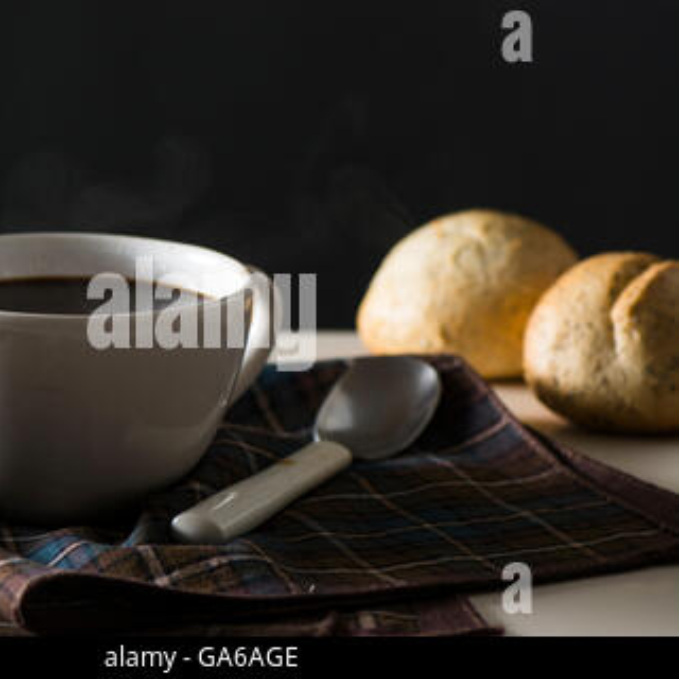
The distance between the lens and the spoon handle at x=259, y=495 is 0.557 m.
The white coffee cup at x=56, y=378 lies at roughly 0.520 m from the camera.
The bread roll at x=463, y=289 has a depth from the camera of 0.704 m.
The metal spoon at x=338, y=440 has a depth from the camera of 0.626 m.
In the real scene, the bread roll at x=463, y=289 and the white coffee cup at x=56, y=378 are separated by 0.232 m, point to point.
